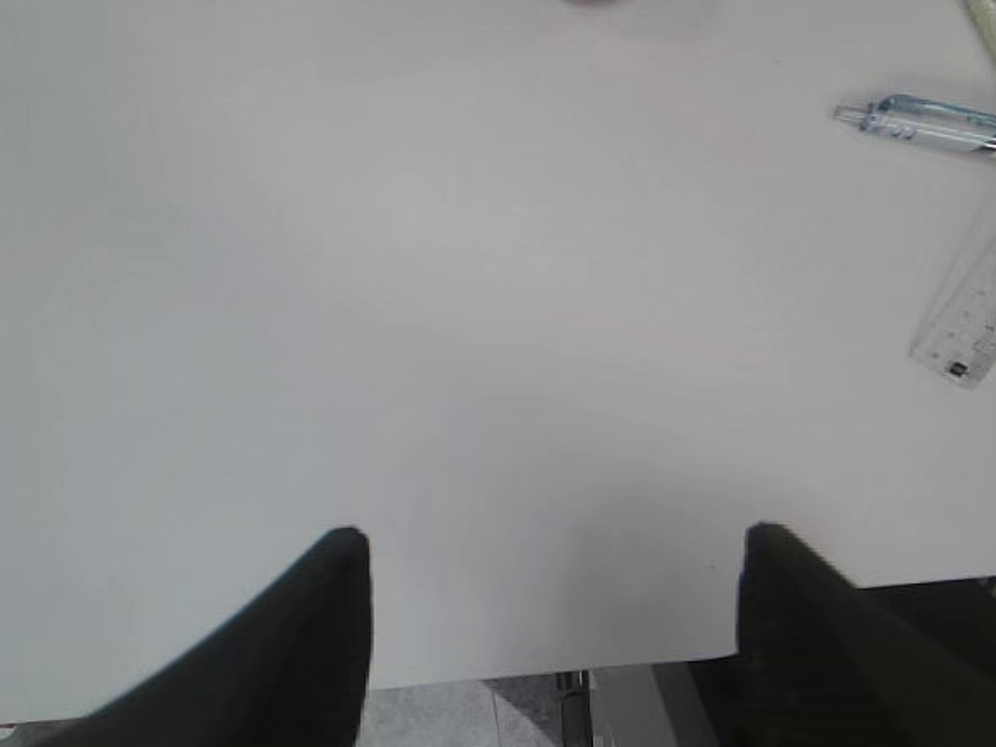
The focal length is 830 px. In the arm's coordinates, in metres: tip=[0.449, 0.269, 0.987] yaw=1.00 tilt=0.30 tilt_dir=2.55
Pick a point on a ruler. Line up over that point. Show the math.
Ruler: pixel (968, 334)
Going straight down, the gripper lands at: (545, 405)
Offset right in the picture ≈ 0.172 m
Offset up in the picture ≈ 0.031 m
Picture right, in the arm's axes = (cos(yaw), sin(yaw)) = (cos(1.00), sin(1.00)) = (0.540, 0.841)
Picture up, in the arm's axes = (-sin(yaw), cos(yaw)) = (-0.841, 0.540)
Move = offset right × picture right + offset up × picture up = 0.172 × (0.540, 0.841) + 0.031 × (-0.841, 0.540) = (0.067, 0.161) m
New position = tip + move = (0.449, 0.269) + (0.067, 0.161) = (0.516, 0.430) m
Length of the move = √(0.067² + 0.161²) = 0.174 m
Lined up before the move (within 0.02 m)? 0.174 ≥ 0.02, so no
